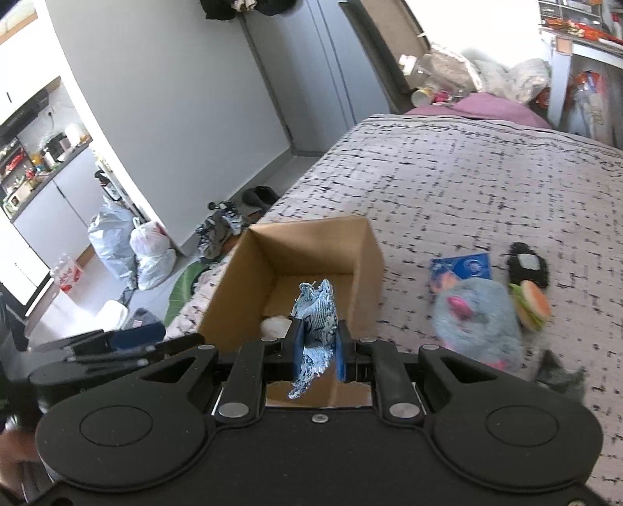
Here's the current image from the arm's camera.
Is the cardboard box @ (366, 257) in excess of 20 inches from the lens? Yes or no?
no
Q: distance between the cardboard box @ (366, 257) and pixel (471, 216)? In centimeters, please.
21 centimeters
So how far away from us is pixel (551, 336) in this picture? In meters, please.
0.22 meters
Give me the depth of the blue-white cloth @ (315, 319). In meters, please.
0.13 meters
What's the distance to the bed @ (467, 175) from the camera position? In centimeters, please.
44 centimeters
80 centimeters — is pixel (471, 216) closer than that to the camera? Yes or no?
yes
